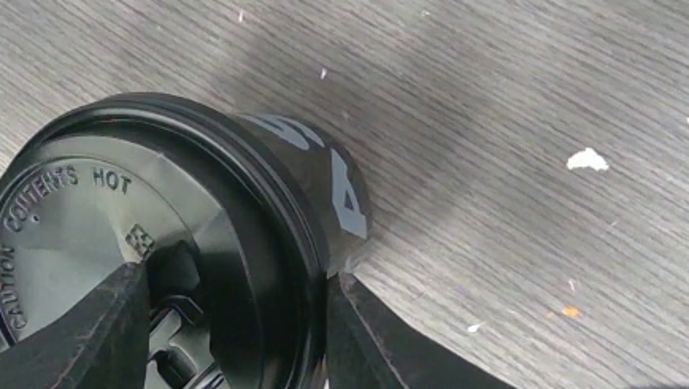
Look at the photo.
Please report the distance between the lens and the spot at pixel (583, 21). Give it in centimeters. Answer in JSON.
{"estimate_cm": 19.9}

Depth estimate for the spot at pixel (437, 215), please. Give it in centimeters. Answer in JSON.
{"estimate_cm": 22.3}

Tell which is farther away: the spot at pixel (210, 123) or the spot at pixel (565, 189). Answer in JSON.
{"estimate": "spot at pixel (565, 189)"}

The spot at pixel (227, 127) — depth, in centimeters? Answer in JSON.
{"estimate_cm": 14.2}

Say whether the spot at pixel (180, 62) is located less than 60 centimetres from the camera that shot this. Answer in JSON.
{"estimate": true}

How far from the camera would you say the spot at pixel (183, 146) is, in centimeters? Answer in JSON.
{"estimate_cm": 13.7}

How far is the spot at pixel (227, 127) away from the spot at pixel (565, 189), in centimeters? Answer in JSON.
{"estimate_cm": 11.2}

